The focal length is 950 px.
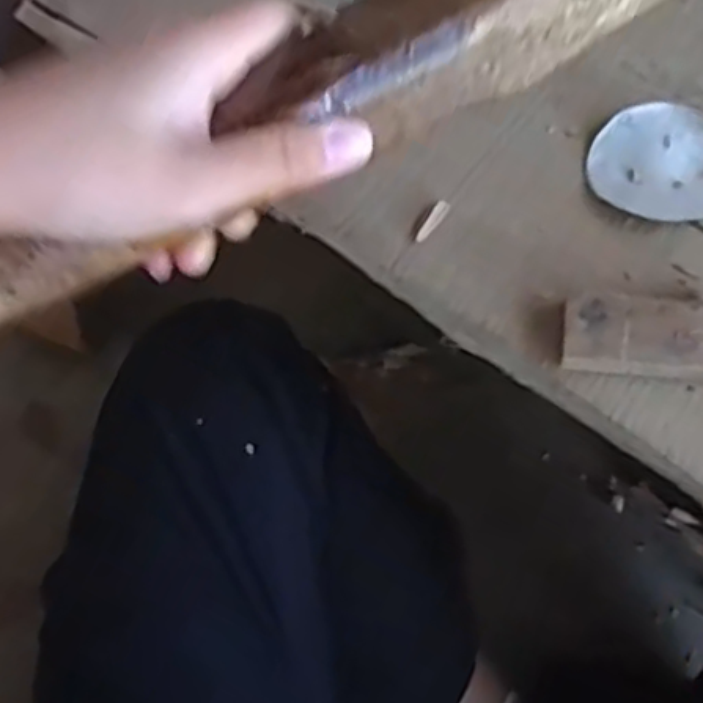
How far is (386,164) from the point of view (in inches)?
22.33

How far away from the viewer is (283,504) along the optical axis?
0.614 m

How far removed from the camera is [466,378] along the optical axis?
2.776ft

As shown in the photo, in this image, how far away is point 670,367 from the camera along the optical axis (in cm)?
49.4

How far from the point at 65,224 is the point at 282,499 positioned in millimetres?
357

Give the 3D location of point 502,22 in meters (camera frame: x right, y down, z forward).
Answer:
(0.049, -0.108, 0.300)

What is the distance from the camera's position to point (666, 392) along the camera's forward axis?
50.8 centimetres

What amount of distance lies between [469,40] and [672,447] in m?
0.284

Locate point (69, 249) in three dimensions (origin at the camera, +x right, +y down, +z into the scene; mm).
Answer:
(-88, -33, 306)

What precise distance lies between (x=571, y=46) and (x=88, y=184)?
167 millimetres

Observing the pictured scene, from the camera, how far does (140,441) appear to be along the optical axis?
2.021ft

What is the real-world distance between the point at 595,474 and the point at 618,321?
0.332m

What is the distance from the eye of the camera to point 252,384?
2.088 feet

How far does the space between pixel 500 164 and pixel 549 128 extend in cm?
3.9

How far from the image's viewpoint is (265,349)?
0.651 metres

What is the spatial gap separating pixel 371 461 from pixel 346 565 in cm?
8.1

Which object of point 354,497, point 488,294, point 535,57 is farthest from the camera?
point 354,497

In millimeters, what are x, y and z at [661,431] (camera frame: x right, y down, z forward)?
(166, 42, 503)

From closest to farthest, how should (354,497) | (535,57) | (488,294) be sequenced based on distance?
(535,57), (488,294), (354,497)

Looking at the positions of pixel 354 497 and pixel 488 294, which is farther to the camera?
pixel 354 497

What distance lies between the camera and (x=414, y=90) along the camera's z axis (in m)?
0.308
